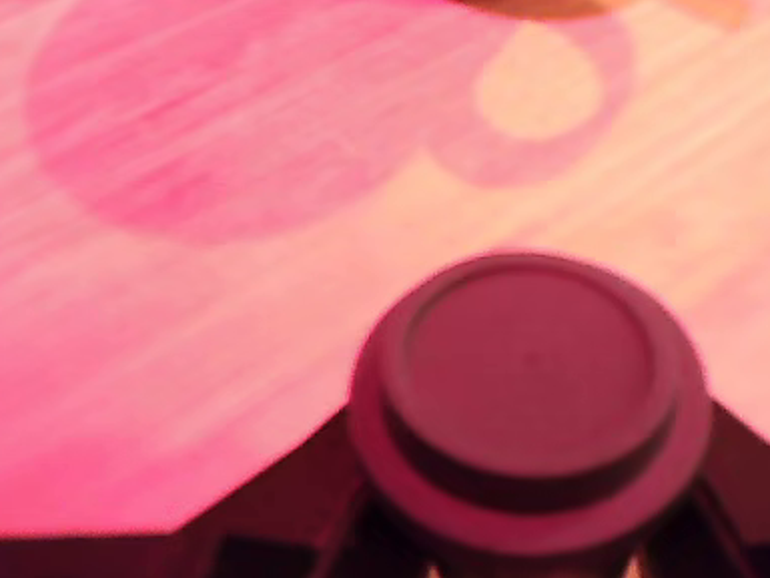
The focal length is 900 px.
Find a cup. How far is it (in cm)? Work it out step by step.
Position in the image: (530, 404)
Opposite edges: (435, 277), (628, 556)
Apparent size = sqrt((628 - 435)^2 + (556 - 277)^2) = 339 px
Actual size ≈ 3.1 cm
Depth = focal length * actual size / apparent size = 900 * 3.1 / 339 = 8.2 cm
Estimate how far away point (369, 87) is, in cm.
20.1
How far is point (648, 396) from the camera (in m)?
0.082
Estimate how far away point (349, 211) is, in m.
0.183
